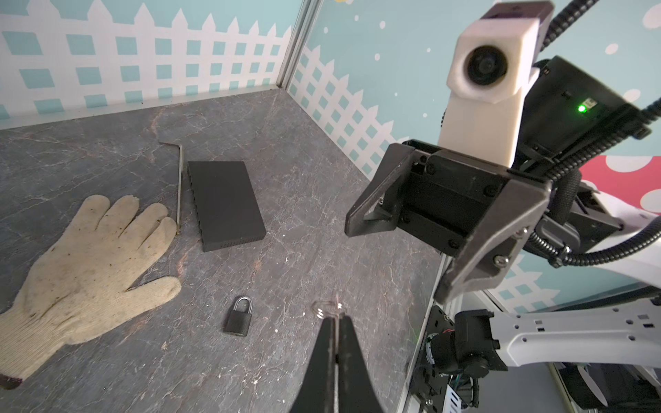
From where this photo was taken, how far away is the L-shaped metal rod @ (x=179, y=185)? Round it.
The camera is 16 in from the L-shaped metal rod @ (x=179, y=185).
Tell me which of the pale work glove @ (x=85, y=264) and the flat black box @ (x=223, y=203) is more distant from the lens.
My answer is the flat black box.
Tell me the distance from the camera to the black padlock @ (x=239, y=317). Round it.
About 13 in.
